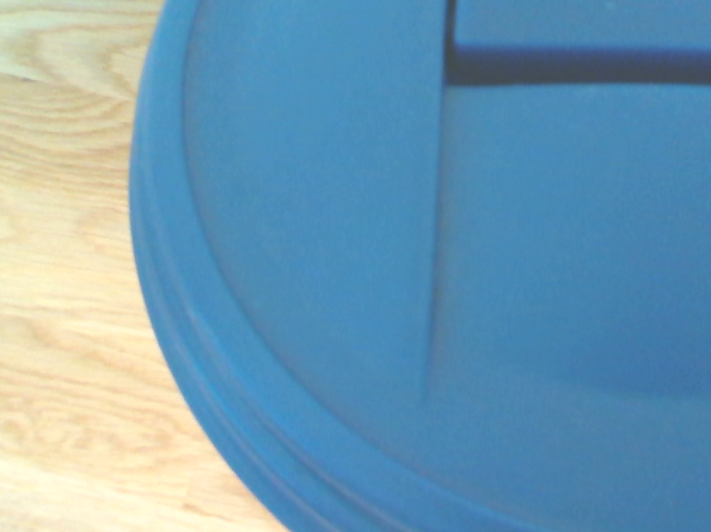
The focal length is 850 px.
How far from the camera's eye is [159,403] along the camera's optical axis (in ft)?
1.036

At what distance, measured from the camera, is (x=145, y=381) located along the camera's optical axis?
0.319m

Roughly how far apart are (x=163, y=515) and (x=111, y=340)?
68 mm

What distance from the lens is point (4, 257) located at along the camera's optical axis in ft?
1.118

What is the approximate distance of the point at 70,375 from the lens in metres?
0.322

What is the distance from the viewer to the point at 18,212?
348 millimetres

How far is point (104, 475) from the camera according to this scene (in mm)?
308

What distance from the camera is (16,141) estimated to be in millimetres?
360

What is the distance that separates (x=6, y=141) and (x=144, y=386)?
0.125 metres

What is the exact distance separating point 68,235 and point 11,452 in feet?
0.279

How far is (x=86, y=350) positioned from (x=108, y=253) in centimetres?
3.9

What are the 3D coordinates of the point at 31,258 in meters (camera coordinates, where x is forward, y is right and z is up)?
(0.340, -0.127, 0.003)

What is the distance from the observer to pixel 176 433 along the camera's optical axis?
312 millimetres

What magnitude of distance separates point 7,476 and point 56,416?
0.084 feet

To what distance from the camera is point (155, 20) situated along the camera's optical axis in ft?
1.241

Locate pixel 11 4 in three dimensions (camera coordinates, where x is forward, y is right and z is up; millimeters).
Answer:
(384, -153, 117)

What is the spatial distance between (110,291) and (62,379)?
0.037m

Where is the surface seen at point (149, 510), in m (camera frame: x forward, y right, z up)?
(0.303, -0.071, -0.085)
